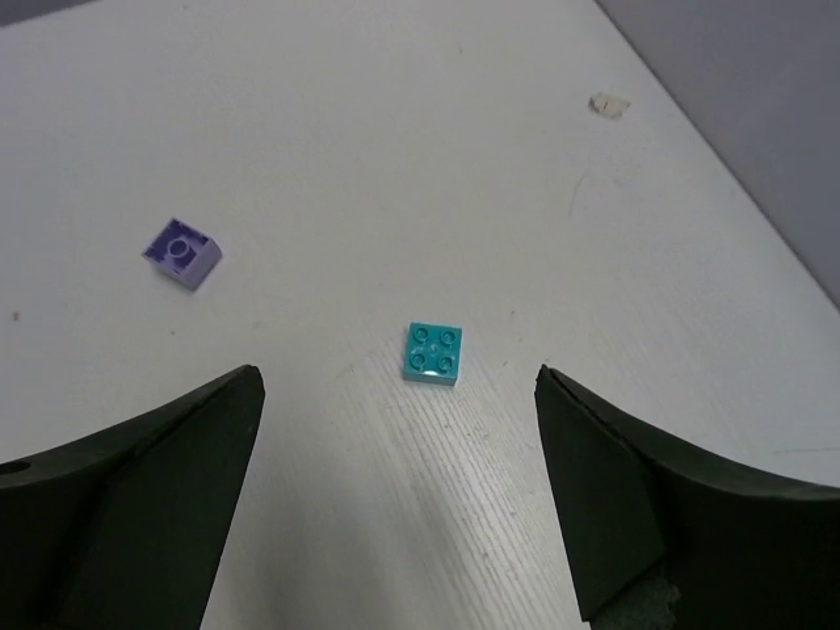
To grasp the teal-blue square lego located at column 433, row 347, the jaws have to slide right.
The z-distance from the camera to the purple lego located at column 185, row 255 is 32 centimetres.
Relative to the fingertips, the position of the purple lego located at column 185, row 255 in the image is higher.
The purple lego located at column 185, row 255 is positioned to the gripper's left.
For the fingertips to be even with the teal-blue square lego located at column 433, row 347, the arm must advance 10 centimetres.
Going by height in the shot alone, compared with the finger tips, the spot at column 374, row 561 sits lower.
